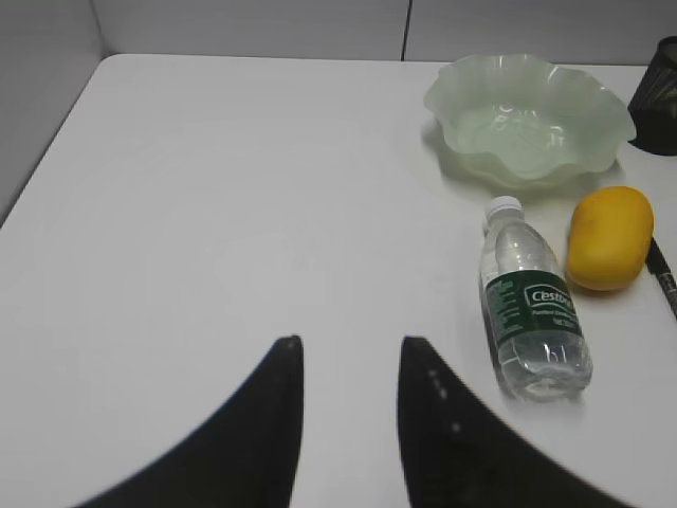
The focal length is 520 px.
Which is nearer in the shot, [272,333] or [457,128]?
[272,333]

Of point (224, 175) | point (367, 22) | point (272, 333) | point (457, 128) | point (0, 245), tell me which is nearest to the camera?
point (272, 333)

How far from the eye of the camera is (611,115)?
54.2 cm

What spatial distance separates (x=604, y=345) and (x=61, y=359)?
41.1 cm

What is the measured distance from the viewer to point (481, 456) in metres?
0.072

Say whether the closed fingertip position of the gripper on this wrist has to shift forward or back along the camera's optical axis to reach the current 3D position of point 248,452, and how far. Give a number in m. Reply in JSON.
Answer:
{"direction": "back", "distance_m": 0.046}

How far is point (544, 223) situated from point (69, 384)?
0.425 m

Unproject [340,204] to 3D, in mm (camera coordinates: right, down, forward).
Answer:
(2, -30, 508)

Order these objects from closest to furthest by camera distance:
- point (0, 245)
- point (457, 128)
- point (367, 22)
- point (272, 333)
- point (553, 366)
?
1. point (553, 366)
2. point (272, 333)
3. point (0, 245)
4. point (457, 128)
5. point (367, 22)

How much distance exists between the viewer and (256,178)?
52.9cm

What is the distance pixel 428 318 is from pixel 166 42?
0.504 m

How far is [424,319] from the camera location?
1.378ft

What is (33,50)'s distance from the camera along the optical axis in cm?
52.4

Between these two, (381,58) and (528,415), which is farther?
(381,58)

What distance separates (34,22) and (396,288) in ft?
1.453

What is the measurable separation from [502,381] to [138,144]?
0.430 m

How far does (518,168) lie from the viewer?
0.552 metres

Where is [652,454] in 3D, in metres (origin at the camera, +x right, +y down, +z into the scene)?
(0.212, 0.148, 0.354)

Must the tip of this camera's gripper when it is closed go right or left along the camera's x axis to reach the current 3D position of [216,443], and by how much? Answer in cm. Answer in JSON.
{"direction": "left", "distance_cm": 2.0}

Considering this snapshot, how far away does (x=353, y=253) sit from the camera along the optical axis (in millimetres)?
465

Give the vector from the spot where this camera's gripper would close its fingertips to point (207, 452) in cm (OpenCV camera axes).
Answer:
(-2.1, -0.5, -4.7)

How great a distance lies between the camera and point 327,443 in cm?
34.8

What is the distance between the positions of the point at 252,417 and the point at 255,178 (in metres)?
0.460

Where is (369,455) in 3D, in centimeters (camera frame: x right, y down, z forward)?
(2.0, 14.5, 34.4)

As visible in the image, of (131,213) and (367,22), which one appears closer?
(131,213)

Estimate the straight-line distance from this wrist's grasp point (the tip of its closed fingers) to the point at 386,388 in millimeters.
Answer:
270

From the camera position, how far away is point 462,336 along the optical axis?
0.411m
